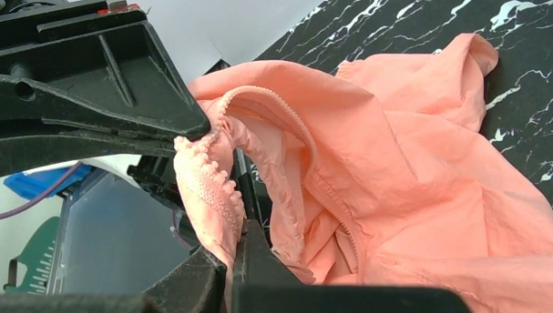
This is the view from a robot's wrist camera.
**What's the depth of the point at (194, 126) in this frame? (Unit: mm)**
150 millimeters

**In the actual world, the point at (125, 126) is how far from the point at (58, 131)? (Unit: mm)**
41 millimeters

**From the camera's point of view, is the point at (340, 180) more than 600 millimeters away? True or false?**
False

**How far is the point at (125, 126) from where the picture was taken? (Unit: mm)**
158 millimeters

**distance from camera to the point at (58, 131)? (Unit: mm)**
175 millimeters

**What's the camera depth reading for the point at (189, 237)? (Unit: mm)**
586 millimeters

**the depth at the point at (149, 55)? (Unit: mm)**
195 millimeters

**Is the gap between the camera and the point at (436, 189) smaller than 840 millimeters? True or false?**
True

